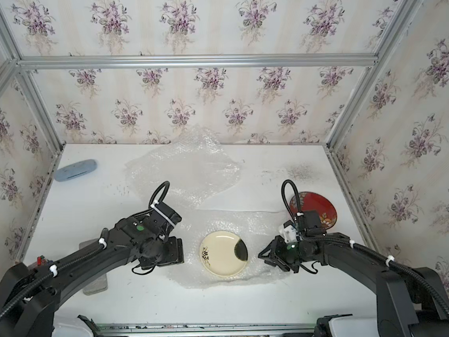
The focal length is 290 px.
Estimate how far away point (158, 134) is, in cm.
122.1
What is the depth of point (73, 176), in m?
1.094
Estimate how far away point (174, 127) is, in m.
1.205
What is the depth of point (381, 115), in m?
0.995
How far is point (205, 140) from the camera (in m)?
1.177
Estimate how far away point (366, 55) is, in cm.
96.4
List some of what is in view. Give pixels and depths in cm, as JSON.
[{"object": "bubble wrap around orange plate", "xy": [194, 162], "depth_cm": 114.5}]
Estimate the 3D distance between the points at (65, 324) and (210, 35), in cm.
88.1
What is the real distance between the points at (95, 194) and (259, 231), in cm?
60.6
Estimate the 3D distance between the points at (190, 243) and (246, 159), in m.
0.445
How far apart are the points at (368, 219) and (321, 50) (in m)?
0.622
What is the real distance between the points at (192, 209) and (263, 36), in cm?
62.3
